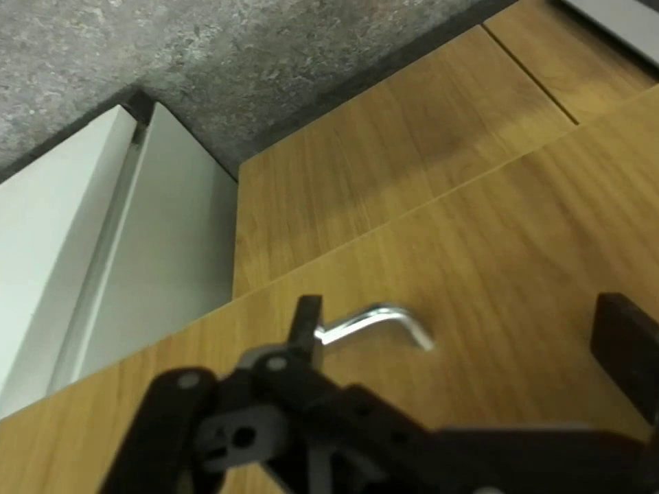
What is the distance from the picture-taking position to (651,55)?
51.7 centimetres

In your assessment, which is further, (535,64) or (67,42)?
(67,42)

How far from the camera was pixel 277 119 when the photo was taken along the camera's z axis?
966 mm

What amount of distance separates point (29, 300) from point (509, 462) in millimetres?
516

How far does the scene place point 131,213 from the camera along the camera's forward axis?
674 mm

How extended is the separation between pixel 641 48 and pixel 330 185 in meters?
0.399

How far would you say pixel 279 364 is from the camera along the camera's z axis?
115 mm

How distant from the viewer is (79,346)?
1.665 ft

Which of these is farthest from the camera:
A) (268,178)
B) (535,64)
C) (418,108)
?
(268,178)

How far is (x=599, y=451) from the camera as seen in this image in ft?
0.287

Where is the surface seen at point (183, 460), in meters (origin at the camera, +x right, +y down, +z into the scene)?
(-0.025, 0.037, 0.088)

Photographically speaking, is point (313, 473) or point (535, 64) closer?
point (313, 473)

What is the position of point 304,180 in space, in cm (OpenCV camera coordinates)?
(-3.6, -9.7, 73.7)

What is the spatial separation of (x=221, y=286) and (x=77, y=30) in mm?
471

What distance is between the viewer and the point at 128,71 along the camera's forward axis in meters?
0.879

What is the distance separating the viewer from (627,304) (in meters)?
0.141

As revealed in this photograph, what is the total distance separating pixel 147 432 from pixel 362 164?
61.9 cm
